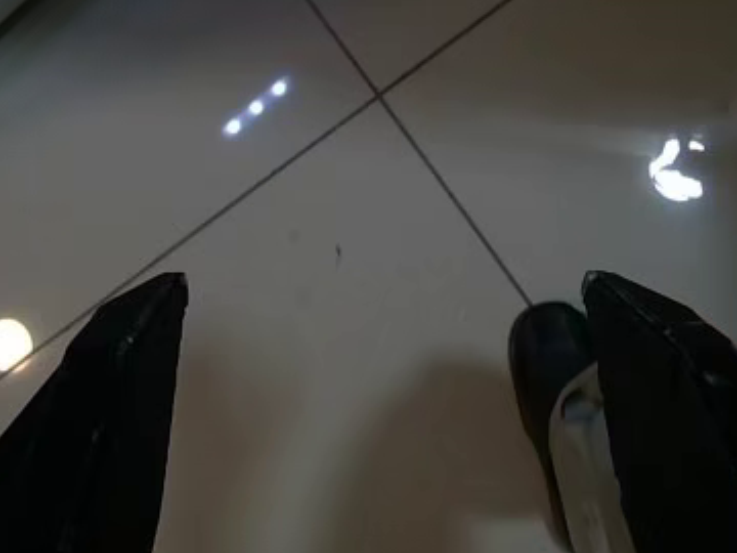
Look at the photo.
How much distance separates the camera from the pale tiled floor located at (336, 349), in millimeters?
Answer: 628
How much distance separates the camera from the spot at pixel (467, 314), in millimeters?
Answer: 611
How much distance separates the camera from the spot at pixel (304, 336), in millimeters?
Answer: 633
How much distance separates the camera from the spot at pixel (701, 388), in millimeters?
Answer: 83
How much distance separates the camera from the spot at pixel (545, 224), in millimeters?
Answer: 599
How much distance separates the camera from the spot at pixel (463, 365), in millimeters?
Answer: 612
